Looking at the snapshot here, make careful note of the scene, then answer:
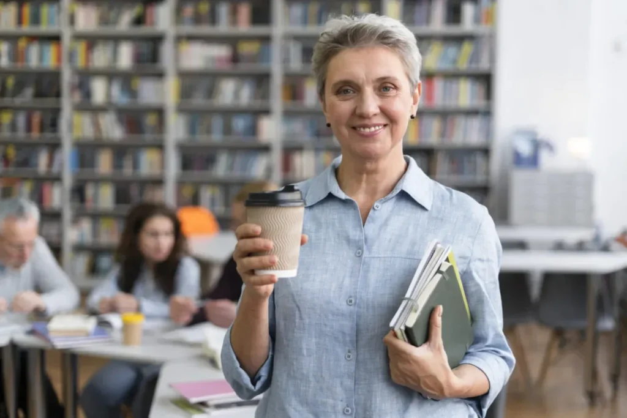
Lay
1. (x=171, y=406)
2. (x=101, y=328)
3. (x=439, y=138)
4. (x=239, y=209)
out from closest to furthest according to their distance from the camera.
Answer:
(x=171, y=406), (x=101, y=328), (x=239, y=209), (x=439, y=138)

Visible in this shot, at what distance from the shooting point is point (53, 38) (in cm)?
743

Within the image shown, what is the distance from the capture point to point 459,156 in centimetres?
724

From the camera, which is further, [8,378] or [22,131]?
[22,131]

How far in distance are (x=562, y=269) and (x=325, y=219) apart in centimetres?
300

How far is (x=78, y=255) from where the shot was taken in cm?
748

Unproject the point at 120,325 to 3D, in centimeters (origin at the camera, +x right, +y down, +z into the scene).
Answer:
(-77, 46, 283)

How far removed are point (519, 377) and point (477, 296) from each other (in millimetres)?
3738

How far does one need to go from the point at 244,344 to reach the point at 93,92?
21.3 ft

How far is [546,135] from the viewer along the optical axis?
7.27 meters

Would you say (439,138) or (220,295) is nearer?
(220,295)

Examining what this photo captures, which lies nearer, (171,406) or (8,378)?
(171,406)

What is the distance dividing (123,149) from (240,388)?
6.56 m

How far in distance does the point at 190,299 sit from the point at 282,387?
169 centimetres

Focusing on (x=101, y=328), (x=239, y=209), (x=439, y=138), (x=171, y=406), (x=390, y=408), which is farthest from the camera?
(x=439, y=138)

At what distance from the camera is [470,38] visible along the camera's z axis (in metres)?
7.21

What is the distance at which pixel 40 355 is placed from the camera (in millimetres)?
2885

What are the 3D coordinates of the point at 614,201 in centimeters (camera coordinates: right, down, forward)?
(308, -8, 729)

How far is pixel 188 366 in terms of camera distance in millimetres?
2301

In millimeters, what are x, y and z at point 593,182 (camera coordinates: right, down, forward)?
(2668, -251, 6801)

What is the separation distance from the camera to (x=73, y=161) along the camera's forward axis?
735 cm

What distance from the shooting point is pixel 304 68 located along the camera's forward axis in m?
7.16

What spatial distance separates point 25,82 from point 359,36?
22.8 feet
